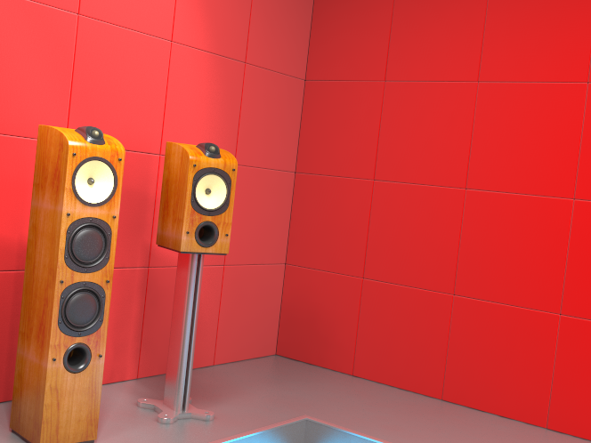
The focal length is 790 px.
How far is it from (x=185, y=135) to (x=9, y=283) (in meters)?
1.06

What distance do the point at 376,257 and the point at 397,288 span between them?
0.64ft

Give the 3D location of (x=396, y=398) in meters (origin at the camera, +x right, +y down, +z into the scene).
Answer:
(0.47, 0.82, 3.68)

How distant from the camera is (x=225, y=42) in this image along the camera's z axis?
372 centimetres

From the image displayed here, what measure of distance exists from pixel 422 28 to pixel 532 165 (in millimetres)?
889

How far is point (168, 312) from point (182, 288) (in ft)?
2.05

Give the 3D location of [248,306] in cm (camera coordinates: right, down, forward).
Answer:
(-24, 44, 408)

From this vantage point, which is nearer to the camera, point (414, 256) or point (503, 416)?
point (503, 416)

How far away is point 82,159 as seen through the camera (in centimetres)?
251

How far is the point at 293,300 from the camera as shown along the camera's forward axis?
4256mm

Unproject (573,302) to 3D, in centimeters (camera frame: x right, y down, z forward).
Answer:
(119, 34, 337)

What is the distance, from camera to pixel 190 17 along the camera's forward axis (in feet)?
11.6

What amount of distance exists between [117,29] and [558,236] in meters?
2.05

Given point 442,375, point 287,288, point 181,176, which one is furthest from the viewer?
point 287,288

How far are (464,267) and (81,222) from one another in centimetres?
187

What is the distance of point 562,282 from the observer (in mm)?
3399

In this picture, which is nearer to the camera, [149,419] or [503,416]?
[149,419]

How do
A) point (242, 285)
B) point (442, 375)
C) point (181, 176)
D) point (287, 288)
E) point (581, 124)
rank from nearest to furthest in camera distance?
point (181, 176)
point (581, 124)
point (442, 375)
point (242, 285)
point (287, 288)

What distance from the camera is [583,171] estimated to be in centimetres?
336

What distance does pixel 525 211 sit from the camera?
350 cm

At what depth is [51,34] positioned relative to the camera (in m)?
2.96

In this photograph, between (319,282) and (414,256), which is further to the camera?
(319,282)

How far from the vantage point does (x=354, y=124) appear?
4052mm
